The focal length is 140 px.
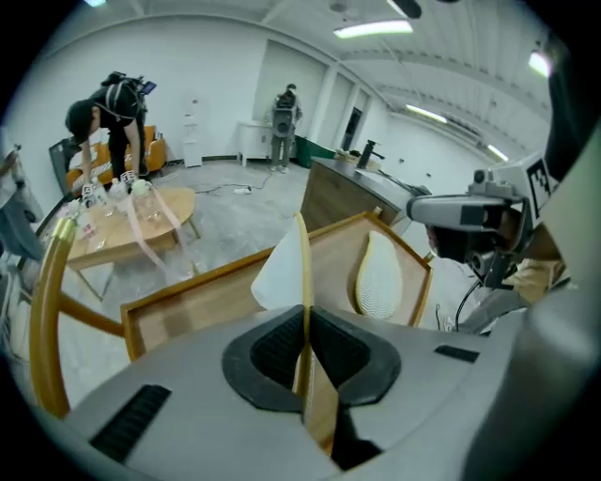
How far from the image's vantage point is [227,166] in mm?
2160

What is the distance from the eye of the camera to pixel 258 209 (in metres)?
1.46

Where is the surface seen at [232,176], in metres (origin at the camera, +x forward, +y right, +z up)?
(1.921, -1.082, 0.943)

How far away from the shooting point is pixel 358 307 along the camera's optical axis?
23.1cm

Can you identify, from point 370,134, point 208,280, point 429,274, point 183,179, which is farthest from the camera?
point 370,134

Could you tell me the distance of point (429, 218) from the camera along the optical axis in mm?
111

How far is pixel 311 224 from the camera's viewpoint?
0.80 metres

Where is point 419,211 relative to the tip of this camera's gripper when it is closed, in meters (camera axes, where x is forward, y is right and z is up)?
(0.009, 0.108, 0.080)

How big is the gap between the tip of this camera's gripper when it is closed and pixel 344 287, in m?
0.17

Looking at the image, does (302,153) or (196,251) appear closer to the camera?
(196,251)

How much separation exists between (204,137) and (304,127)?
2.25 m

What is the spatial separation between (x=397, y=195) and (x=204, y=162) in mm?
3039

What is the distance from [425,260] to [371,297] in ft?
0.97

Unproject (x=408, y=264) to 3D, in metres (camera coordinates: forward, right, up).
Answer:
(0.349, 0.297, -0.075)

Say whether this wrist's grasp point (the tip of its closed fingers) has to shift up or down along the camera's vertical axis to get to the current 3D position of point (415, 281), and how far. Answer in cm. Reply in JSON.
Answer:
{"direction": "down", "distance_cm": 6.1}

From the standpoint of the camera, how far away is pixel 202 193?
4.676 feet

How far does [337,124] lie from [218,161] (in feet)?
10.63

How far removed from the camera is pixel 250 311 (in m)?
0.18

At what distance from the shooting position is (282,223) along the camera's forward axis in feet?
4.61

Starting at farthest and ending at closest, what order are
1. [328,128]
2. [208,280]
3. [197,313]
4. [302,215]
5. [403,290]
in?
[328,128]
[302,215]
[403,290]
[208,280]
[197,313]

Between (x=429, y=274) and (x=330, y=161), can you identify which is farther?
(x=330, y=161)

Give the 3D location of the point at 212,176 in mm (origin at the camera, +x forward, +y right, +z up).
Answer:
(1796, -1350, 921)

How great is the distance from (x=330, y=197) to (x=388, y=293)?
19.20 inches

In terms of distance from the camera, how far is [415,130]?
3.21 meters

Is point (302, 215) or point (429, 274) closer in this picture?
point (429, 274)

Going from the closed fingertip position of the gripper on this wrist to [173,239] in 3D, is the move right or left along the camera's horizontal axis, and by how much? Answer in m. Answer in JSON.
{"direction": "left", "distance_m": 0.615}

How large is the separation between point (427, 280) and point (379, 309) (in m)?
0.23
